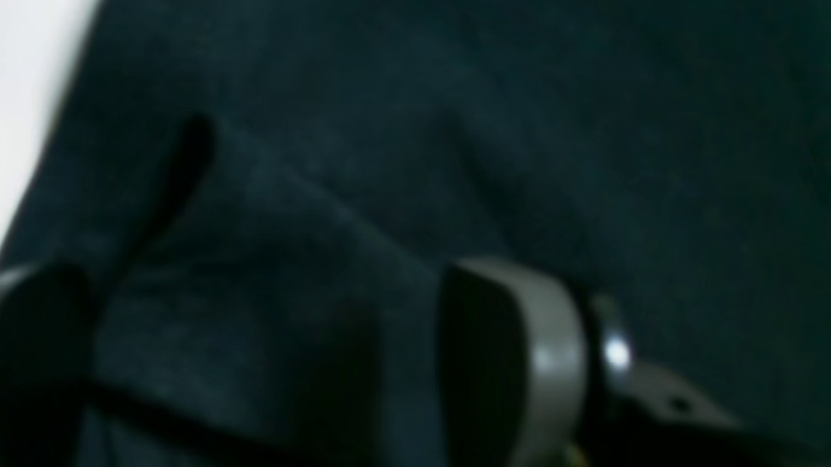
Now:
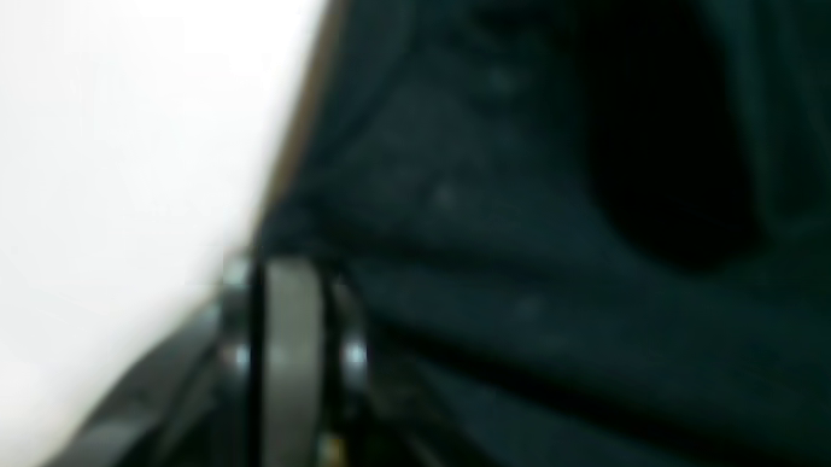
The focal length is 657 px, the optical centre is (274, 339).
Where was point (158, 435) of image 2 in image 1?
on the gripper
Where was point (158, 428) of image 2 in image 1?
on the gripper
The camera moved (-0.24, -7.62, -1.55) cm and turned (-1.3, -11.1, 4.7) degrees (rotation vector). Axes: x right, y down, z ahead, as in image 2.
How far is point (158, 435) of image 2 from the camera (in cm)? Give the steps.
Match in image 1: it moves with the camera, so can't triangulate
Depth by eye ≈ 8.5 cm
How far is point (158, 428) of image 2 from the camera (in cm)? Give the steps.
Match in image 1: it moves with the camera, so can't triangulate
Depth by eye ≈ 8.6 cm
